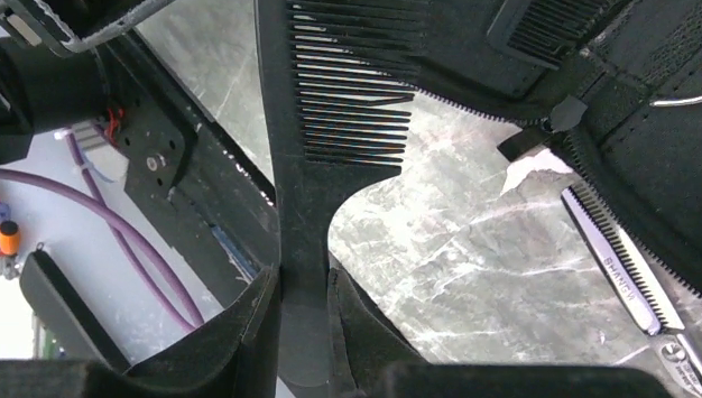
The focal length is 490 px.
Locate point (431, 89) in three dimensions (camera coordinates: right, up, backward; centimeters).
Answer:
(3.0, 4.1, -18.5)

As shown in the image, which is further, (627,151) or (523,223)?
(523,223)

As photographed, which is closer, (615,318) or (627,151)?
(627,151)

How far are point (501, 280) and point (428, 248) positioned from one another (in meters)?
0.04

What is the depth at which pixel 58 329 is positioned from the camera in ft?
1.84

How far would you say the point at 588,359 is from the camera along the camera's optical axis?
20.6cm

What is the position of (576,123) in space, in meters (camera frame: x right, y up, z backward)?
(0.076, 0.025, -0.168)

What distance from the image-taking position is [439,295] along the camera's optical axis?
0.793 ft

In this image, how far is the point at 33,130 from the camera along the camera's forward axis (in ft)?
0.93

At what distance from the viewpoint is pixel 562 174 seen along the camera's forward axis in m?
0.19

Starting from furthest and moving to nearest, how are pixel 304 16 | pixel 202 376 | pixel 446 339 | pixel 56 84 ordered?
pixel 56 84, pixel 446 339, pixel 304 16, pixel 202 376

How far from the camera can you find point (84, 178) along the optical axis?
16.39 inches

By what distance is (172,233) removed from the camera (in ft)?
1.20

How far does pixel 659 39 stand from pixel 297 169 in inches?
4.54

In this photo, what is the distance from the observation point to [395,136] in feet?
0.35

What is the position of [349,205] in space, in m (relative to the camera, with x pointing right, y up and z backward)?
(-0.001, -0.004, -0.254)

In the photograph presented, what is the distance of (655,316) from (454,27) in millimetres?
128

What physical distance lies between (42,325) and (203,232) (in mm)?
456

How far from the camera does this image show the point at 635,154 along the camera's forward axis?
16.2 cm

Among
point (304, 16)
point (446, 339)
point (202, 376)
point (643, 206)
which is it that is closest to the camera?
point (202, 376)

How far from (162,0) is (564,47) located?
4.89 inches

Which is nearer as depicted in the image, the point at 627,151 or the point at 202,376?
the point at 202,376

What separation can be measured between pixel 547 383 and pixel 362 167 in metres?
0.08
